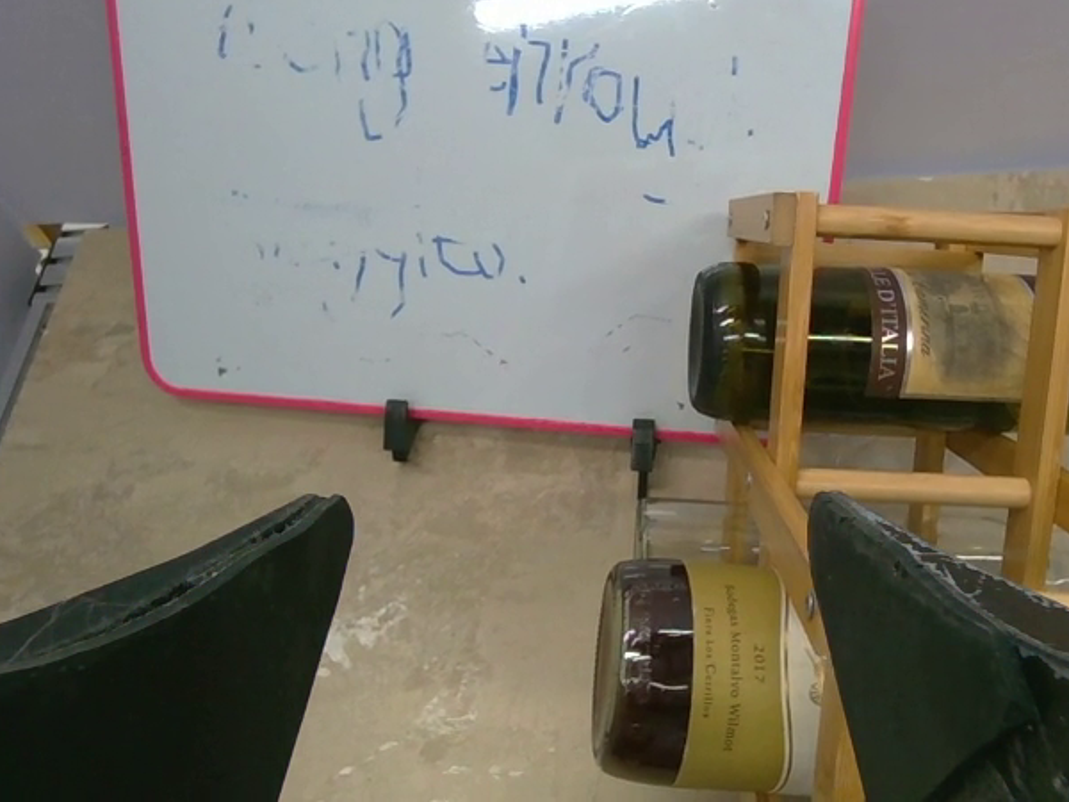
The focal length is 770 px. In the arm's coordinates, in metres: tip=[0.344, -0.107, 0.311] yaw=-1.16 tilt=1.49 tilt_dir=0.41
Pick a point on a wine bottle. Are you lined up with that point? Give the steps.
Wine bottle: pixel (916, 330)
Spot straight below the gripper: (579, 795)
Offset right in the image ≈ 0.138 m
Offset up in the image ≈ 0.144 m
Image right, in the arm's axes = (cos(yaw), sin(yaw)) = (cos(-1.16), sin(-1.16)) = (0.399, -0.917)
Image up, in the arm's axes = (-sin(yaw), cos(yaw)) = (0.917, 0.399)
Move = offset right × image right + offset up × image up = 0.138 × (0.399, -0.917) + 0.144 × (0.917, 0.399) = (0.187, -0.069) m
Goal = tip + move = (0.344, -0.107) + (0.187, -0.069) = (0.531, -0.176) m
Length of the move = √(0.187² + (-0.069)²) = 0.199 m
Lined up (within 0.02 m)? 0.199 ≥ 0.02, so no
